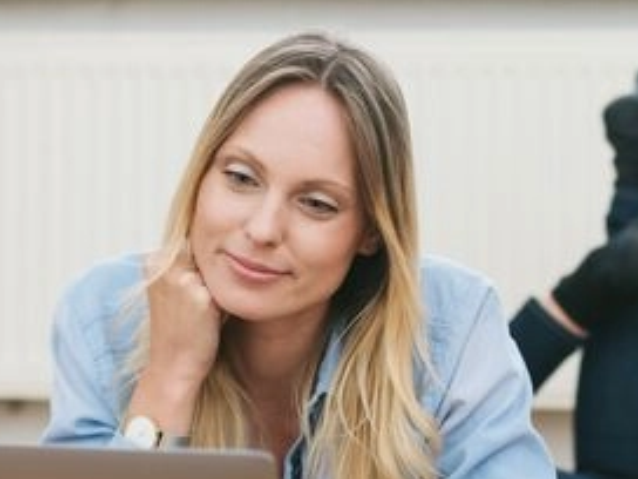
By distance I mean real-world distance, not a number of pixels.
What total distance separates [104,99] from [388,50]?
0.43 m

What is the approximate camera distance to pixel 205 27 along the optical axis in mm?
3397

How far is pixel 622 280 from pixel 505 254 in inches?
25.1

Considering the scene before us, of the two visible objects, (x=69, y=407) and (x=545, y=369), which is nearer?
(x=69, y=407)

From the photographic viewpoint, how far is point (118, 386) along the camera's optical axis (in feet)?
6.06

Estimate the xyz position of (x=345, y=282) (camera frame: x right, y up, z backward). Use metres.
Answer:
(0.02, -0.04, -1.85)

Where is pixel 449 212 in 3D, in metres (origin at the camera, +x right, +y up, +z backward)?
(0.18, 0.04, -3.23)

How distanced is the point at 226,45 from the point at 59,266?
409 millimetres

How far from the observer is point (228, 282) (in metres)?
1.75

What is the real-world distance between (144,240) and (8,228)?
208mm

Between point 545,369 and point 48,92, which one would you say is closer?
point 545,369

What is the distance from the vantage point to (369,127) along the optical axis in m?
1.73

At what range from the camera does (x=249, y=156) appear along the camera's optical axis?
1725mm

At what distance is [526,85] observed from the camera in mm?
3202

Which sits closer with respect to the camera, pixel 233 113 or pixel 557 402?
pixel 233 113

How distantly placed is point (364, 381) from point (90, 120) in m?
1.65

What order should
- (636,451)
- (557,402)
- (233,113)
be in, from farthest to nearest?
(557,402)
(636,451)
(233,113)

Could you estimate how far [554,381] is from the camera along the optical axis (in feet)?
10.4

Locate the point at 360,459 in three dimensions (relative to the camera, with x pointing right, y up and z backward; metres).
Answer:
(0.03, -0.17, -1.76)

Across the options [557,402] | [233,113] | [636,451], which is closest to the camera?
[233,113]

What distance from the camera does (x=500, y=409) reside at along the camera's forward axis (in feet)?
5.88

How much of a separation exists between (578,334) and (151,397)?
964mm

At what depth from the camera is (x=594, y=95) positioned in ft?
10.5
